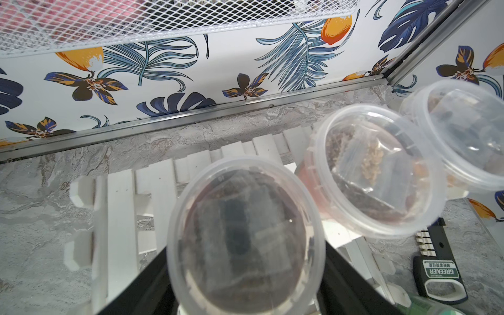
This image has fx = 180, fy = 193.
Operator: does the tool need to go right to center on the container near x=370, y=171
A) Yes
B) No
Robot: A
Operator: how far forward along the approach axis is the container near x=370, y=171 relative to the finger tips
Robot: 18 mm
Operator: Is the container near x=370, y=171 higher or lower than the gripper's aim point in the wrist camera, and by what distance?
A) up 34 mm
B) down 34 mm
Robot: A
